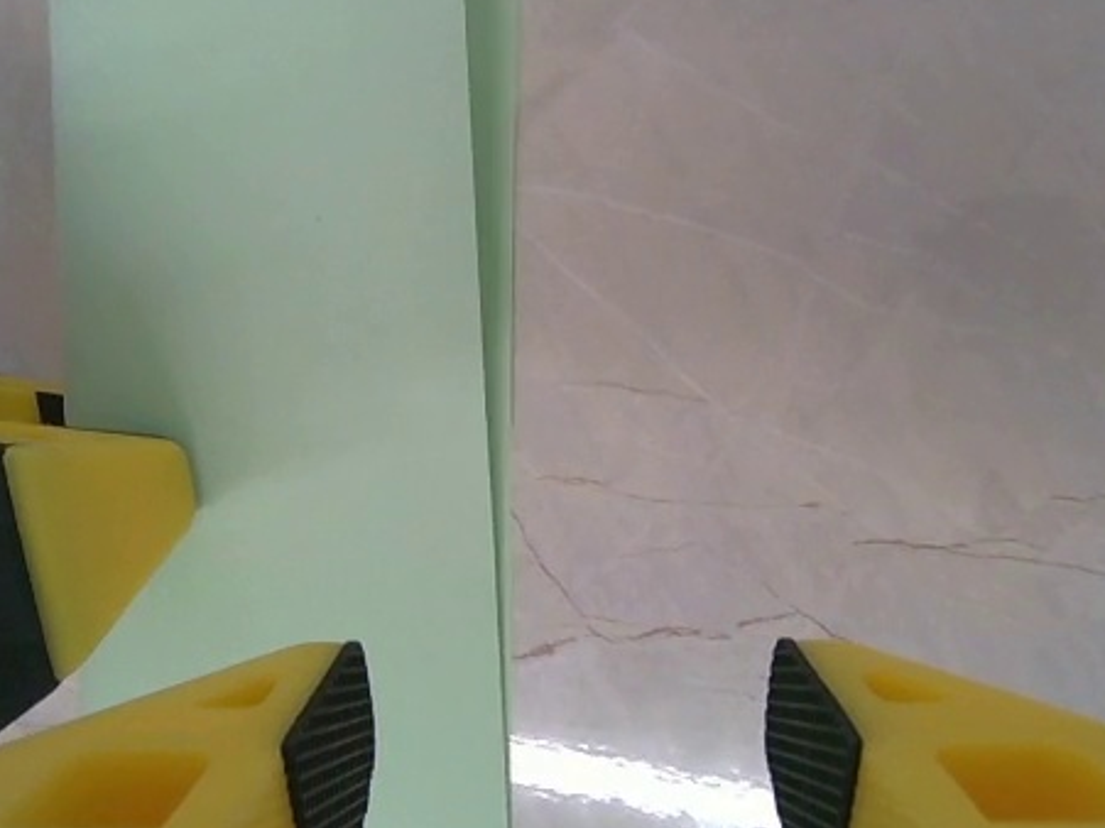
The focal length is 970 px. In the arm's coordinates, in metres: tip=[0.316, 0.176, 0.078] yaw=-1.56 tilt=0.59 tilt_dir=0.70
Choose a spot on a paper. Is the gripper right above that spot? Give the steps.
Paper: at (260, 104)
Going straight down, the gripper lands at: (732, 537)
Offset right in the picture ≈ -0.081 m
Offset up in the picture ≈ 0.075 m
Picture right, in the arm's axes = (cos(yaw), sin(yaw)) = (cos(-1.56), sin(-1.56)) = (0.011, -1.000)
Picture up, in the arm's axes = (-sin(yaw), cos(yaw)) = (1.000, 0.011)
Move = offset right × picture right + offset up × picture up = -0.081 × (0.011, -1.000) + 0.075 × (1.000, 0.011) = (0.074, 0.082) m
Goal = tip + move = (0.316, 0.176) + (0.074, 0.082) = (0.390, 0.258) m
Distance to move = √(0.074² + 0.082²) = 0.110 m
Lined up (within 0.02 m)? 0.110 ≥ 0.02, so no
